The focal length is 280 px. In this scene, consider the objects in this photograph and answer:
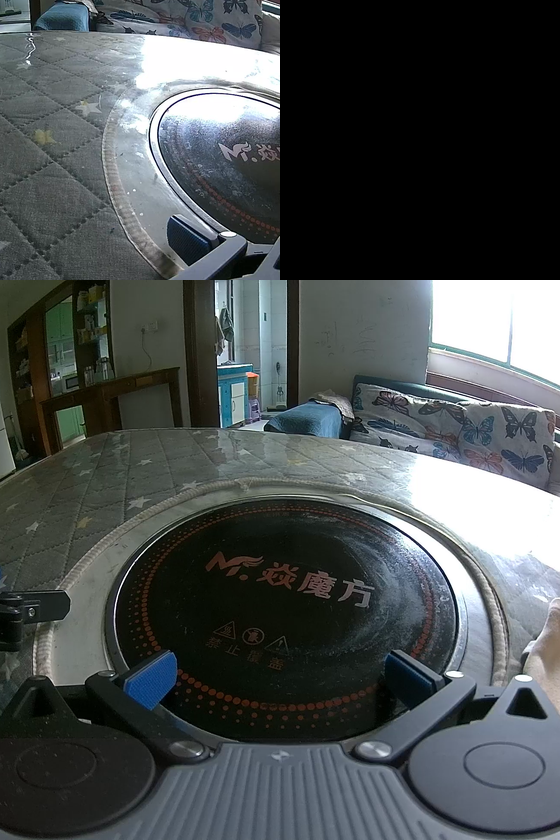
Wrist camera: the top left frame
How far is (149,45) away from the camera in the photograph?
1.456ft

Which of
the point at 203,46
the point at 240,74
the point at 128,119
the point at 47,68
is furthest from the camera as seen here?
the point at 203,46

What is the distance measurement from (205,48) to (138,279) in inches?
17.21

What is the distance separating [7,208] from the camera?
0.499 ft

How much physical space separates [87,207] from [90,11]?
1478mm

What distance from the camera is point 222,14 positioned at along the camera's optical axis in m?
1.62

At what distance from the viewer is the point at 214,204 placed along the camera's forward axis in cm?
18.5

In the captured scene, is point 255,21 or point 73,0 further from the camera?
point 255,21

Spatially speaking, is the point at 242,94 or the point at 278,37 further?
the point at 278,37

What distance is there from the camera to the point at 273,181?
0.699ft

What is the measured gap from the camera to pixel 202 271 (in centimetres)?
7.7

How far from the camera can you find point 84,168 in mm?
191

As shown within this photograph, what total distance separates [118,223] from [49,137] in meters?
0.10

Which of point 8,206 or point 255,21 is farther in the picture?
point 255,21

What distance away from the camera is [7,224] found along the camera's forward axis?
0.14m

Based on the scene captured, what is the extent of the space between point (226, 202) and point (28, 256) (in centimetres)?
13.3

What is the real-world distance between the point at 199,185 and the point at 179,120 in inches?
3.31

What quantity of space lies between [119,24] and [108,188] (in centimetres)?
145.4

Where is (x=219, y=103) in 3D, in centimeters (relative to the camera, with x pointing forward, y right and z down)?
(30.7, 9.1, -4.1)

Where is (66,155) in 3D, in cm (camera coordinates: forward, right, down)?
(20.0, -5.3, 1.1)

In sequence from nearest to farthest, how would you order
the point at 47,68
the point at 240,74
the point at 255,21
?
the point at 47,68 < the point at 240,74 < the point at 255,21

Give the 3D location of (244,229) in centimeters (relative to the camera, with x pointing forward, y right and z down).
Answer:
(17.0, 7.1, 5.7)

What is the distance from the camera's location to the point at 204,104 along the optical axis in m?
0.30
